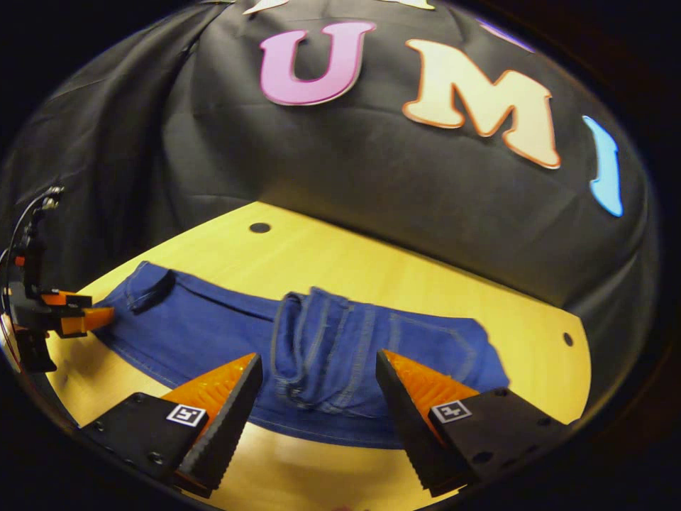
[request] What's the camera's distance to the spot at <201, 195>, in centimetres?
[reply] Roughly 65.0 cm.
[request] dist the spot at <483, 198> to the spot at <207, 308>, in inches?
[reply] Roughly 23.5 in.
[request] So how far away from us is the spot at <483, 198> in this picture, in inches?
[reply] Roughly 17.3 in.
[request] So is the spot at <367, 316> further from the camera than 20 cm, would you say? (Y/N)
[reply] Y.
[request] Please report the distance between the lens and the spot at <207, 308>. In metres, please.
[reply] Roughly 0.281 m.
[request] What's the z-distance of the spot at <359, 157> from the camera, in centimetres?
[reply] Roughly 46.6 cm.
